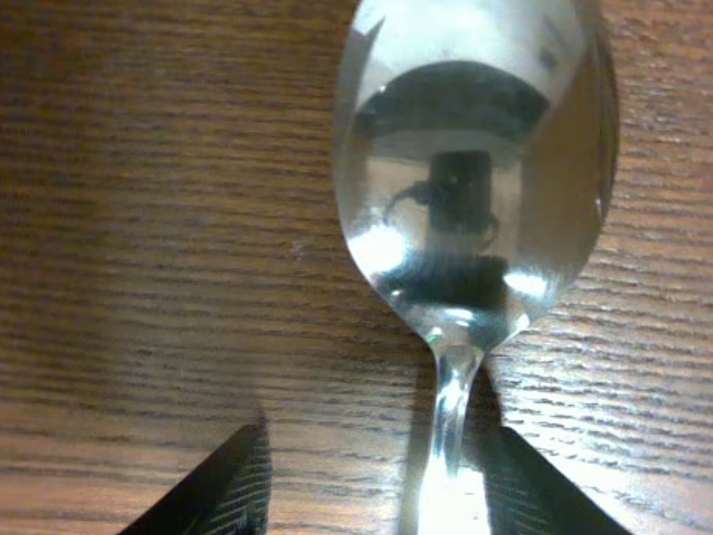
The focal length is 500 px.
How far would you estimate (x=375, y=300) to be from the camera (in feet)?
0.296

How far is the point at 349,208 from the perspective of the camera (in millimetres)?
76

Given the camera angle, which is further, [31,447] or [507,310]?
[31,447]

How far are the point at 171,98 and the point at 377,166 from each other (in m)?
0.036

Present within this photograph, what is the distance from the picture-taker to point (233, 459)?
0.254 ft

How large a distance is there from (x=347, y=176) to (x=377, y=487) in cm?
6.3

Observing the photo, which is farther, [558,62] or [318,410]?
[318,410]

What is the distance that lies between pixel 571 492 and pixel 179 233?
2.85 inches

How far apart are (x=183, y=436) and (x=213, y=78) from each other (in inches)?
2.60

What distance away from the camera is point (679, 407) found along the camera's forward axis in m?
0.095

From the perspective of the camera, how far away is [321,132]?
0.272 ft

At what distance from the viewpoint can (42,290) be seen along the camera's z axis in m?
0.091

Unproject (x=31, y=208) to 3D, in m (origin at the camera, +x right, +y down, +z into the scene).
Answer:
(-0.056, -0.010, 0.087)

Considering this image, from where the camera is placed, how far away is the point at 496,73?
2.72 inches

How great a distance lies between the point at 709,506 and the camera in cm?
10.0

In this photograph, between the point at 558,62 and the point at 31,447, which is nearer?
the point at 558,62

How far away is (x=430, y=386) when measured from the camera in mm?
94

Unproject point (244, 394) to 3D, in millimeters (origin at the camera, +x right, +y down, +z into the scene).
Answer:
(-21, 24, 95)

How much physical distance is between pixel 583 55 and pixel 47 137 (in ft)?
0.281

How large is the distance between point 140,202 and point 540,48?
68 millimetres

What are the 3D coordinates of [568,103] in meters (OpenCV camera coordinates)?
(0.031, -0.024, 0.071)
